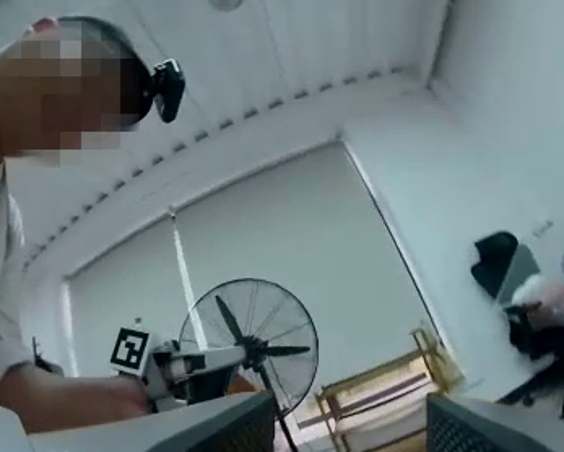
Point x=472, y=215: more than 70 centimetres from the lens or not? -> yep
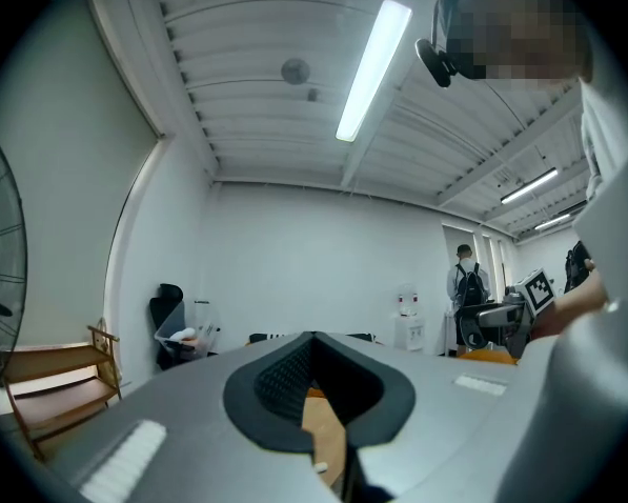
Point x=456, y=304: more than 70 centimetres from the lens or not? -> yep
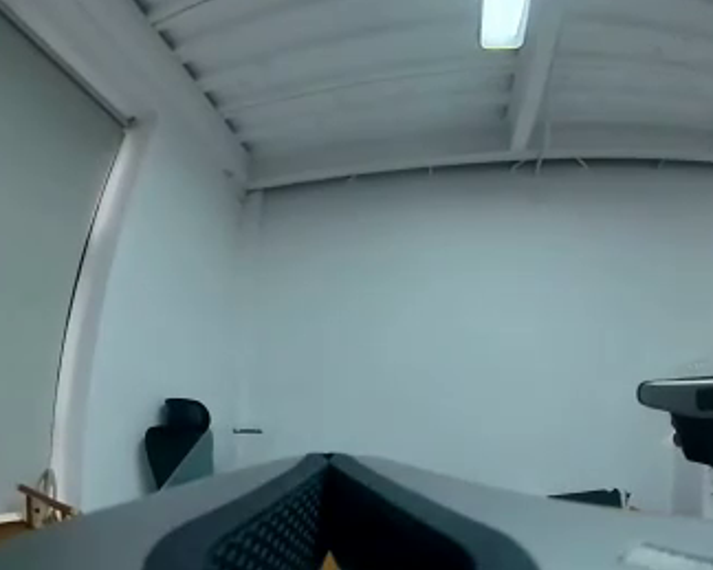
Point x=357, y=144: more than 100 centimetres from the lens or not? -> yep
